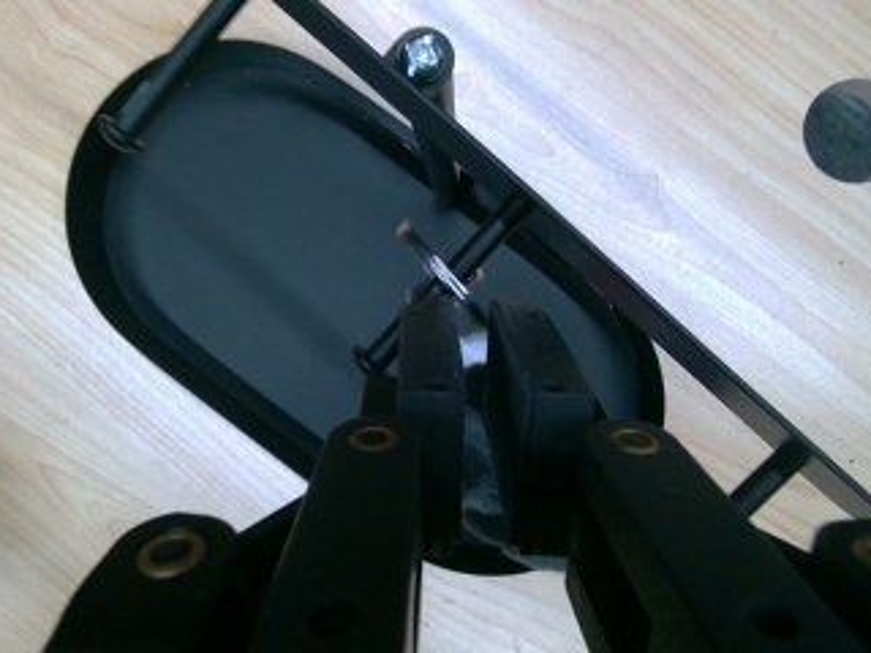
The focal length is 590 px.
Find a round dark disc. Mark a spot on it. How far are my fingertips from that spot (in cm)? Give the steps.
Where the fingertips would meet: pixel (467, 360), depth ≈ 11.2 cm
Round dark disc: pixel (856, 129), depth ≈ 27.7 cm
Forward = object depth − fingertip depth = 27.7 − 11.2 = 16.5 cm
Right of the fingertips ≈ 19.7 cm
Down from the fingertips ≈ -10.0 cm
Distance = √(forward² + right² + down²) = √(16.5² + 19.7² + (-10.0)²) = 27.6 cm
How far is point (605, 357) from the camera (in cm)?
28.4
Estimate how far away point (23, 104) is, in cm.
29.9
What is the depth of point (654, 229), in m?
0.284
